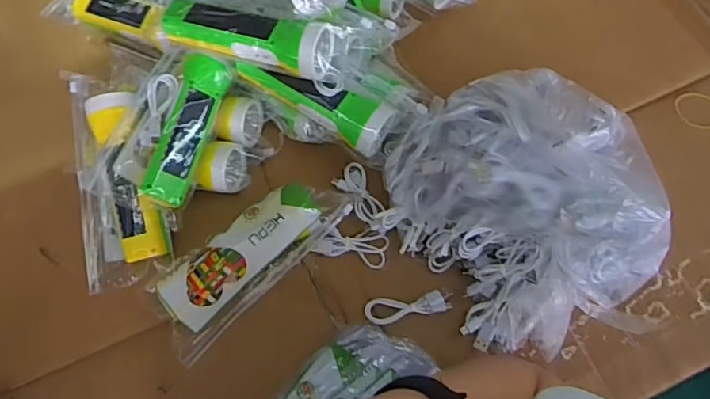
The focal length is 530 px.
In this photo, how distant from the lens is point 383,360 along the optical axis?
0.50m

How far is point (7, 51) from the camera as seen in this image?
0.68 meters

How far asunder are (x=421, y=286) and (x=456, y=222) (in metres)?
0.07

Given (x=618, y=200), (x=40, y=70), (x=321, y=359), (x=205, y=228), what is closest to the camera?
(x=618, y=200)

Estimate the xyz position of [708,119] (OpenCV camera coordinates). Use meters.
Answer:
(0.384, -0.087, 0.580)

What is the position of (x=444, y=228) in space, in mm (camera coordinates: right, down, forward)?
(89, 29, 527)

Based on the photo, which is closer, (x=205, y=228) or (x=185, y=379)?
(x=185, y=379)

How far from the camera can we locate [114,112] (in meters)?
0.53

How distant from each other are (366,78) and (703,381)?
1.409 feet

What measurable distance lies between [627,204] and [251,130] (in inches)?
15.09

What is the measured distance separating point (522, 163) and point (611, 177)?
0.246 ft

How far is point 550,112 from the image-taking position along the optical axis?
0.45 meters

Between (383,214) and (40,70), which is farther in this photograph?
(40,70)

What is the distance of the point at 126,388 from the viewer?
19.80 inches

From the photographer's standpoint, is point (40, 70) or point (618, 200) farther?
point (40, 70)

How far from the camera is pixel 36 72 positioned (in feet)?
2.16

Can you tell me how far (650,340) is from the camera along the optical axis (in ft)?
1.61

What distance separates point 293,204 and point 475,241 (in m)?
0.18

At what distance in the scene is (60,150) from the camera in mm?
611

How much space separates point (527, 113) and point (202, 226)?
13.14 inches

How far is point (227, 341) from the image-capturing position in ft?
1.66

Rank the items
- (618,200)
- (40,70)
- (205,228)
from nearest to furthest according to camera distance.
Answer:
(618,200) → (205,228) → (40,70)

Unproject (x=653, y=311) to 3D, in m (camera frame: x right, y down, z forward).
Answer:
(0.293, 0.110, 0.525)
